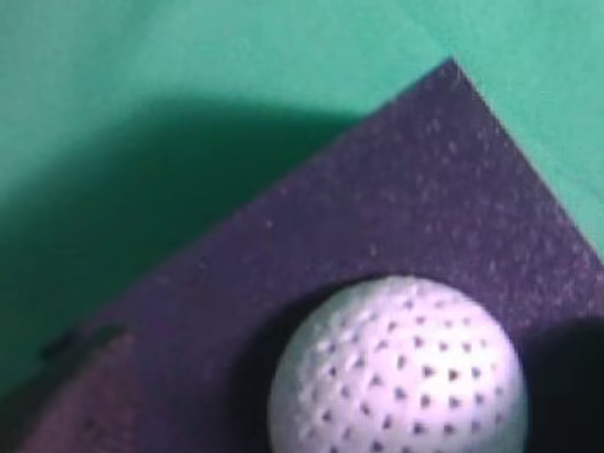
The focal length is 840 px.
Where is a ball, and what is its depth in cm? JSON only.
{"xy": [400, 412], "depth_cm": 12.2}
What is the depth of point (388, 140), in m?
0.142
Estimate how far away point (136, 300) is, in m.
0.138
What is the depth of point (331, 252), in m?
0.139
